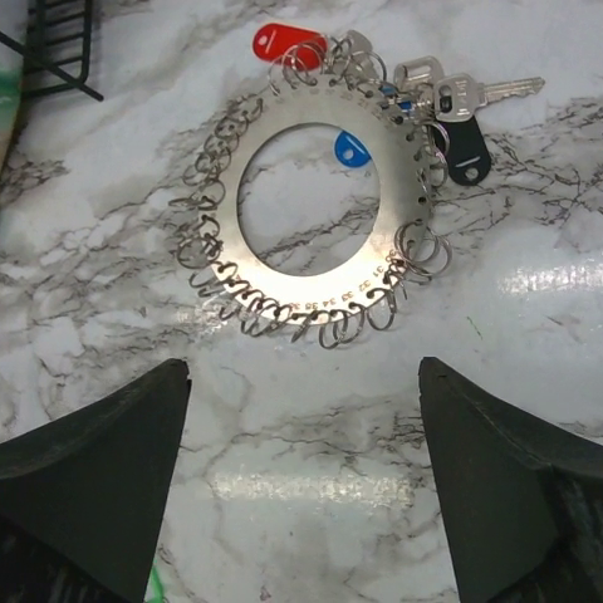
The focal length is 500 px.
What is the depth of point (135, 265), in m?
0.32
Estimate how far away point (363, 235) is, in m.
0.27
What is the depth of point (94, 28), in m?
0.34
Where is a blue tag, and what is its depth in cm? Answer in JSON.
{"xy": [349, 151], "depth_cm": 27.2}
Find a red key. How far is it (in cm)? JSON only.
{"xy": [274, 38], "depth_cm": 29.0}
